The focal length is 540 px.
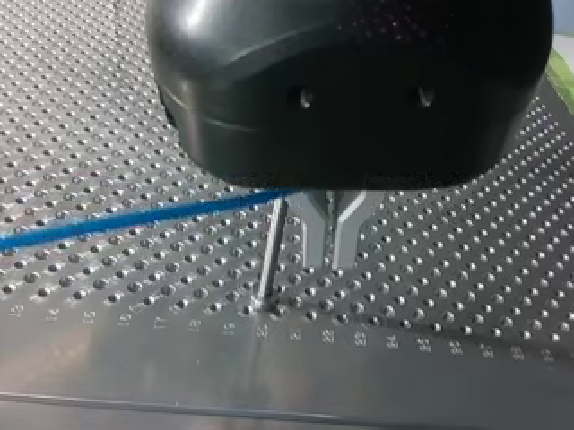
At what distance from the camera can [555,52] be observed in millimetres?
768

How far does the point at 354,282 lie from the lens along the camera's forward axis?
1.198 feet

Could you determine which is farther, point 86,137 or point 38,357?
point 86,137

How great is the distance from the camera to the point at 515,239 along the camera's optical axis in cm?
42.7

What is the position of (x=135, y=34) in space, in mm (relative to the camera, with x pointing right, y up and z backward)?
(-167, 199, -611)

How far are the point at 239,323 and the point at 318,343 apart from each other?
0.05m

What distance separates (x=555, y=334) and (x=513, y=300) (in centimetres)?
3.3

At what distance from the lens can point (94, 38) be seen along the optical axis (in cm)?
59.0

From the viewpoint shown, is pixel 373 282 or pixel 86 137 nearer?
pixel 373 282

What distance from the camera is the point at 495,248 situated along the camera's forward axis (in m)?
0.41

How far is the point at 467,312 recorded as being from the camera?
14.11 inches

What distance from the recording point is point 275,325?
0.33 meters

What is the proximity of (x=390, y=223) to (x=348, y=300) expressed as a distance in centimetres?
9.3

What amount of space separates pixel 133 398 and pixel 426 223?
255 mm

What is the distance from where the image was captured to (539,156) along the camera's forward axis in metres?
0.54

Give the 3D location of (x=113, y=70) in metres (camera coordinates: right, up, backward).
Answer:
(-0.170, 0.141, -0.541)

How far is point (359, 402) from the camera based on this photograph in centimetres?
29.4

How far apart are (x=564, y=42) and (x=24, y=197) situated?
0.78 m

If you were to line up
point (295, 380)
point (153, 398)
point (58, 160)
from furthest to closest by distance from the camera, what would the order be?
point (58, 160) > point (295, 380) > point (153, 398)

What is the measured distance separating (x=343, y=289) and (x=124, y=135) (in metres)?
0.23

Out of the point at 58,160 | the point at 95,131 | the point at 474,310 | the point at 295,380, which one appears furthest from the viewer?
the point at 95,131

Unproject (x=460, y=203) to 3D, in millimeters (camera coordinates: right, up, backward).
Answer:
(144, 10, -454)

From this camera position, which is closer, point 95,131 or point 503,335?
point 503,335
